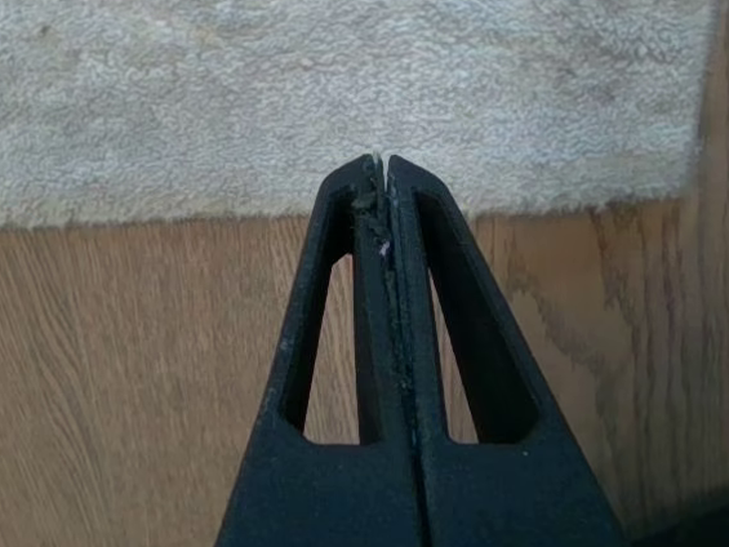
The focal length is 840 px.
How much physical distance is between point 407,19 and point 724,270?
23.9cm

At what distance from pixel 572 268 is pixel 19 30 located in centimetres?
33.5

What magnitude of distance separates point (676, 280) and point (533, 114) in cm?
14.5

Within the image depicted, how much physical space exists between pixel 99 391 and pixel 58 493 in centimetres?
9.7

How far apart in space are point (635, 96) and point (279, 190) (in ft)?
0.632

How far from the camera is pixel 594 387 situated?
0.533 meters

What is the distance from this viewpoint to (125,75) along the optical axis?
16.83 inches

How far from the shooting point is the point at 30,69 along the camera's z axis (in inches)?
16.72

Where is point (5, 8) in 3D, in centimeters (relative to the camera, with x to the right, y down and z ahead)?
(-18.6, -13.7, 41.1)

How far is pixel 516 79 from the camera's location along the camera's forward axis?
0.424 metres

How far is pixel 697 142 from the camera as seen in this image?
0.447 m

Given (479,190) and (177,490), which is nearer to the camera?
(479,190)

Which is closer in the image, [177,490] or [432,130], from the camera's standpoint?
[432,130]

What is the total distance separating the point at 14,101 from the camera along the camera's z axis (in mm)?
433

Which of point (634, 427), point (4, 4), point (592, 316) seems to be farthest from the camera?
point (634, 427)

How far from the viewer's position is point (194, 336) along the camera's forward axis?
20.19 inches

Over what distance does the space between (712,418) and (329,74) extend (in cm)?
32.9

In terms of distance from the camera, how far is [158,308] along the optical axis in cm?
50.4

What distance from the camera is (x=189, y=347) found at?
51.7 centimetres

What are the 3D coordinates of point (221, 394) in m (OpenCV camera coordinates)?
(-0.094, 0.078, 0.533)

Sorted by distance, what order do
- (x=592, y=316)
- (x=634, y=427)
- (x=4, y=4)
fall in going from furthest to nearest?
(x=634, y=427) > (x=592, y=316) > (x=4, y=4)

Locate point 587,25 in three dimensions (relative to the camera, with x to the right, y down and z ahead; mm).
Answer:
(110, -123, 413)

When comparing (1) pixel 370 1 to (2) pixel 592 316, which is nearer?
(1) pixel 370 1
